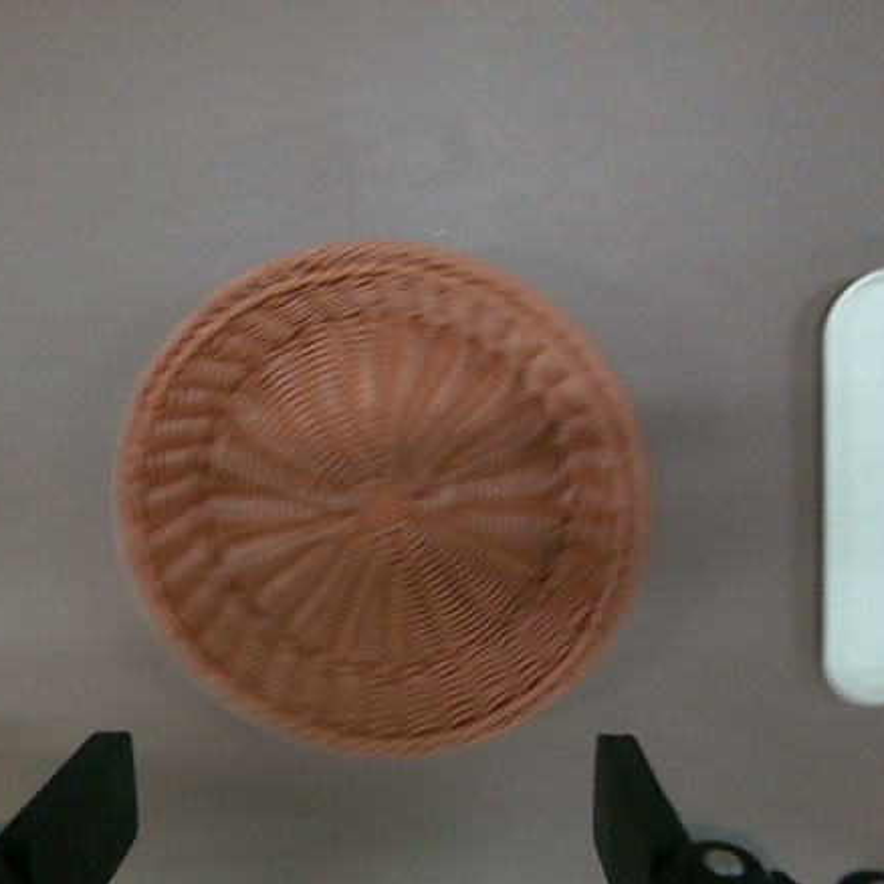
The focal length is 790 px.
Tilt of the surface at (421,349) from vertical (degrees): 87
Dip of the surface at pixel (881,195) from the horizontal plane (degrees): 0
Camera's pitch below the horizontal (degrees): 80
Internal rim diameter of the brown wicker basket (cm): 27.3
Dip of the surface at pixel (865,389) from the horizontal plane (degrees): 1
